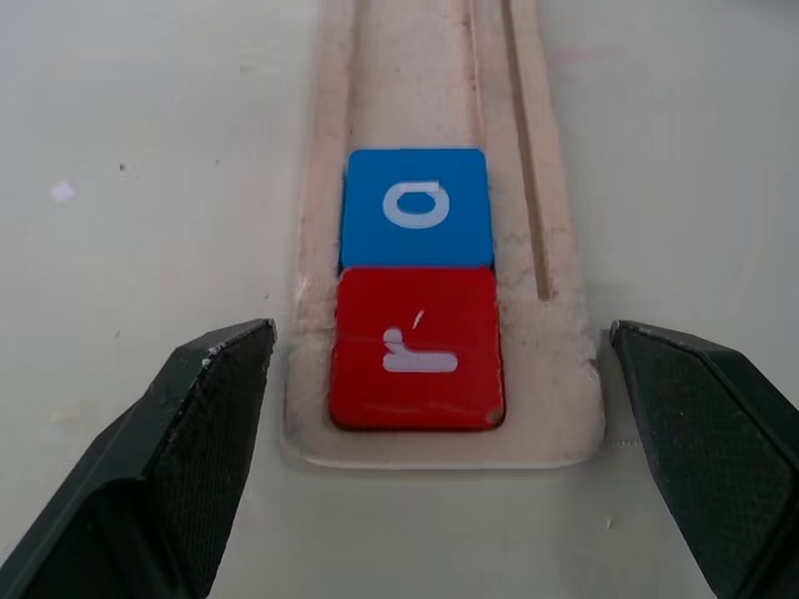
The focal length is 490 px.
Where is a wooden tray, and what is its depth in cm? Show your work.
Location: (509, 237)
Edge pixels: (299, 233), (573, 233)
Size in the image = 573 - 299 = 274 px
Actual size ~ 6.2 cm
Distance = focal length * actual size / size in the image = 490 * 6.2 / 274 = 11.1 cm
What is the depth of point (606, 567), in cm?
8.7
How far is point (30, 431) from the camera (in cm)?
9.9
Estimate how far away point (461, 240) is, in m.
0.104
